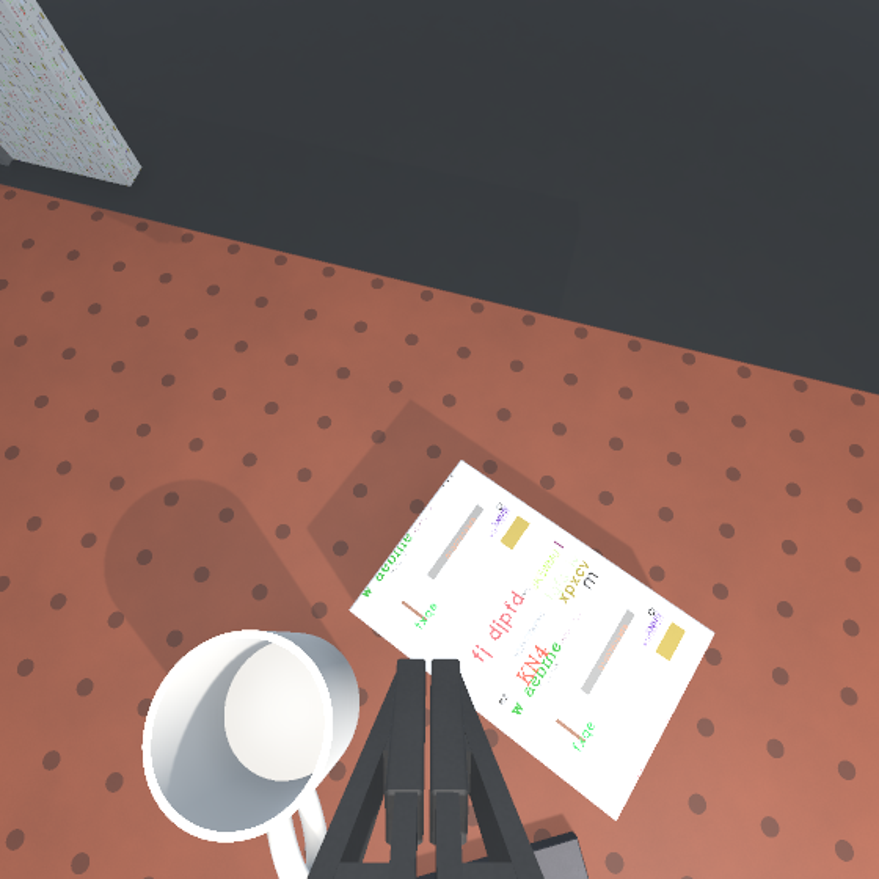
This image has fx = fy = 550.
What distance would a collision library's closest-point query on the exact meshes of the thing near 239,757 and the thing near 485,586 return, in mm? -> 21
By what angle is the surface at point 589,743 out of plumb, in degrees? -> 90
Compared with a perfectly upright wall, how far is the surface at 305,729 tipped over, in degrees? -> 90
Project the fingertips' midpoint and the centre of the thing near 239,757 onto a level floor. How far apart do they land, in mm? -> 79
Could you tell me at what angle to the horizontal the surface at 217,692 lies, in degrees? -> 89
